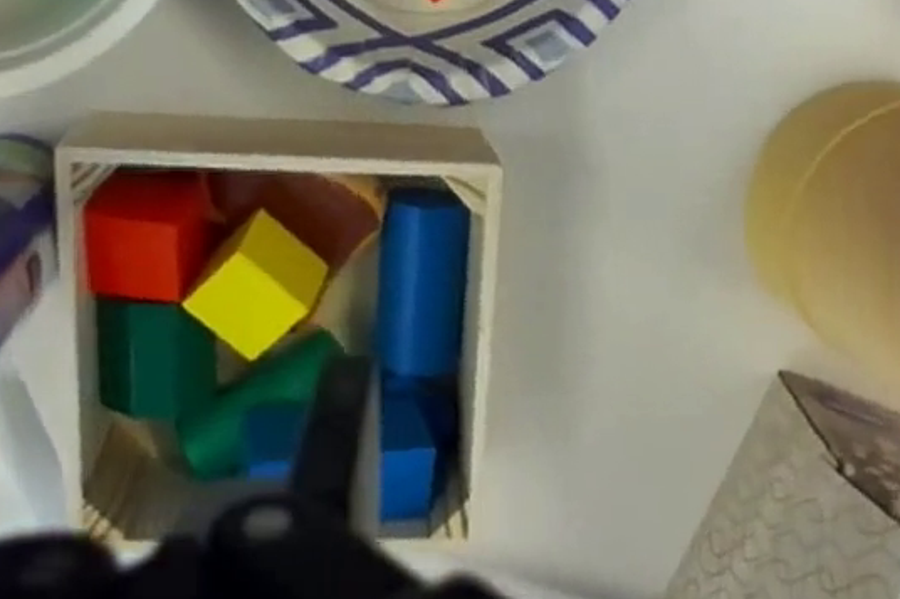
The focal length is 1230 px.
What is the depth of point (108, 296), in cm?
40.1
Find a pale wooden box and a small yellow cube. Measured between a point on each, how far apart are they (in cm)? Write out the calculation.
Pale wooden box: at (140, 492), depth ≈ 41.0 cm
Small yellow cube: at (259, 287), depth ≈ 38.6 cm
Gap across the image ≈ 8.2 cm
Depth gap = 41.0 - 38.6 = 2.4 cm
Straight-line distance = √(gap across the image² + depth gap²) = √(8.2² + 2.4²) = 8.5 cm
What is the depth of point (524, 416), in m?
0.468
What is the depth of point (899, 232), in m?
0.353
